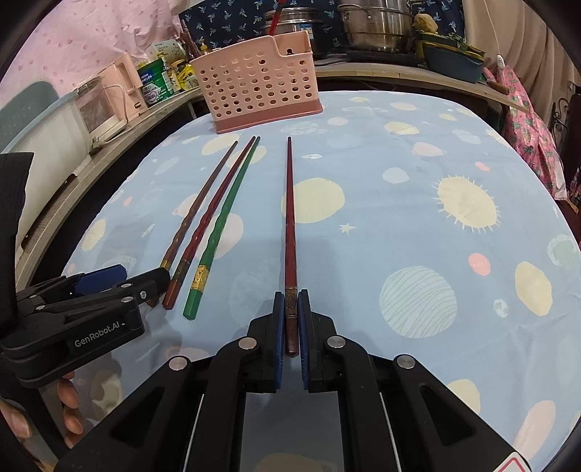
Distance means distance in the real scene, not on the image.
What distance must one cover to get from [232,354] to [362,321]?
0.07 meters

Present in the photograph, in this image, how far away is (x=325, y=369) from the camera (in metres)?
0.07

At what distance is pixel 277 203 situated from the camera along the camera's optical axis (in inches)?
7.32

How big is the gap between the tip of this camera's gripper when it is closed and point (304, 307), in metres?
0.03

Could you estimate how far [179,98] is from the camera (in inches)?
17.51

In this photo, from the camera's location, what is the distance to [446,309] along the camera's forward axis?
0.341 ft

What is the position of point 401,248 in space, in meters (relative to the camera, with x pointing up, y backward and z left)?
(-0.003, -0.136, -0.072)

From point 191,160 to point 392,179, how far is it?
26.8 centimetres

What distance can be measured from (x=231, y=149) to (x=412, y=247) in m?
0.25

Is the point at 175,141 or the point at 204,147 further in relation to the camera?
the point at 175,141

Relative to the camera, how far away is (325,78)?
482 millimetres

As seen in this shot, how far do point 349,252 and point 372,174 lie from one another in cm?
8.8

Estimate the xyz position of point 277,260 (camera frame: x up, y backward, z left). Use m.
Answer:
(-0.011, -0.150, 0.010)

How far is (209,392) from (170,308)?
11.0cm

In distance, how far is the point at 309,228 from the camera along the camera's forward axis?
0.532 ft

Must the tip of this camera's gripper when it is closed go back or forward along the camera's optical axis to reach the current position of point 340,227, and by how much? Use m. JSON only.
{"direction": "forward", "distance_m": 0.028}

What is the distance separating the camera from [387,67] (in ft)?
1.53

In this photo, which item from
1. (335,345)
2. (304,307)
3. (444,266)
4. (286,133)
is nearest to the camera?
(335,345)

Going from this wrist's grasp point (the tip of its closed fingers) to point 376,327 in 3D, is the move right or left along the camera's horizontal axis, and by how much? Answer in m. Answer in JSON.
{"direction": "right", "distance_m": 0.044}

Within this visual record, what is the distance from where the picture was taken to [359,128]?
25.3 cm

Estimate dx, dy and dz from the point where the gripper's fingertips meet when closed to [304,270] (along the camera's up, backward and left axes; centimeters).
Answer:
(2.0, -1.2, -0.7)

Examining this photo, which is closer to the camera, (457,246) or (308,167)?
(457,246)

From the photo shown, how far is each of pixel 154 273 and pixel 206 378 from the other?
0.11 metres

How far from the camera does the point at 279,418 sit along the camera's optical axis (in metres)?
0.09

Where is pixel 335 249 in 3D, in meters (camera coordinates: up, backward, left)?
(-0.003, -0.147, -0.028)

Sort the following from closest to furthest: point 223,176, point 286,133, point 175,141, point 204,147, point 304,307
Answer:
point 304,307 < point 223,176 < point 286,133 < point 204,147 < point 175,141

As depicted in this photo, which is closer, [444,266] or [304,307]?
[304,307]
